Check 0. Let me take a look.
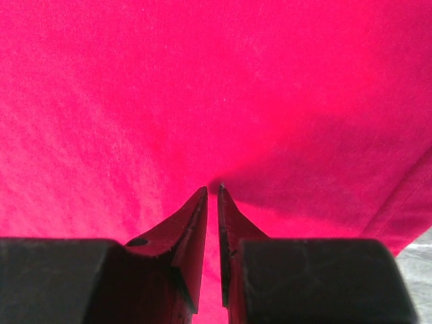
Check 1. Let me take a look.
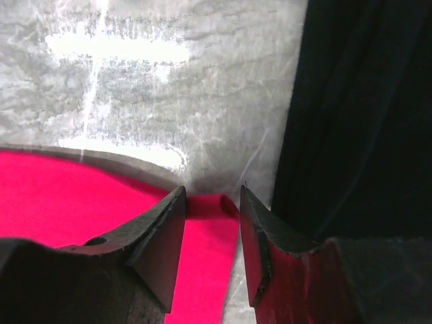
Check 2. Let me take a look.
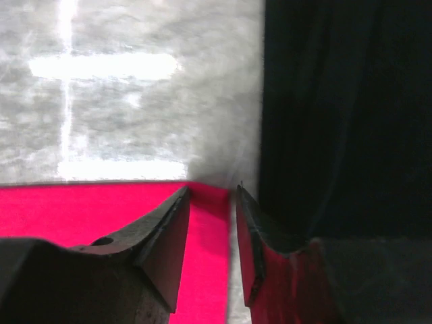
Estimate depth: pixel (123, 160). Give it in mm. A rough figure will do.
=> approx. 149 millimeters
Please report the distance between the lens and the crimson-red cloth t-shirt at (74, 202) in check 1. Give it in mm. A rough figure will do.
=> approx. 171 millimeters
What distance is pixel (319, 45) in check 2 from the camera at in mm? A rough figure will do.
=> approx. 101 millimeters
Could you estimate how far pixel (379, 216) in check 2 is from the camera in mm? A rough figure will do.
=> approx. 128 millimeters
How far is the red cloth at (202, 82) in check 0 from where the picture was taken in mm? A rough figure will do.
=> approx. 120 millimeters
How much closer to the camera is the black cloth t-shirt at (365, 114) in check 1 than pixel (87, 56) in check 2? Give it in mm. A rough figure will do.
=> 24 millimeters
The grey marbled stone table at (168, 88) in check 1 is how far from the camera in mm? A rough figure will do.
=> approx. 136 millimeters
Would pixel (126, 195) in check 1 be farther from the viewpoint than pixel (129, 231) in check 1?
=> yes
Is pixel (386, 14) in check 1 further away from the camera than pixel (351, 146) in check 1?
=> no
